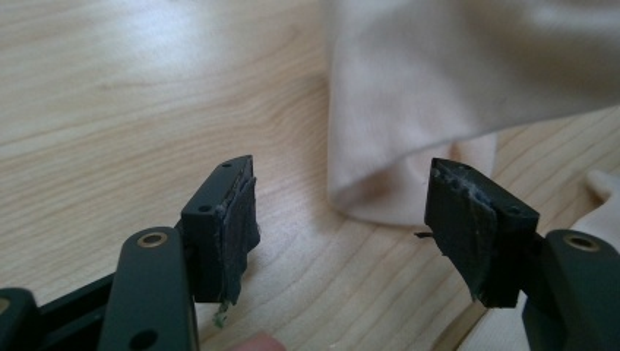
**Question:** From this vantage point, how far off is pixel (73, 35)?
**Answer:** 14.0 cm

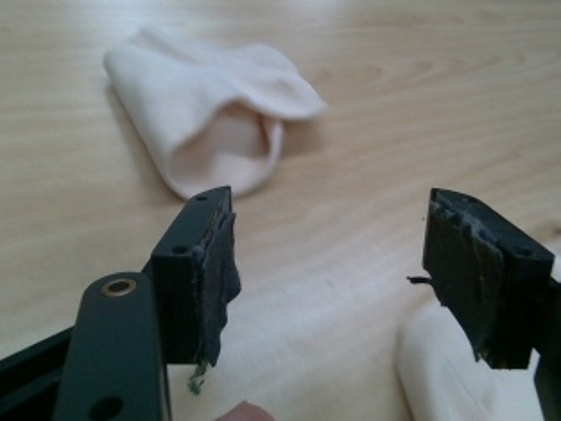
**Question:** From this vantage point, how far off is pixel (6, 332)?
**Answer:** 11.8 cm

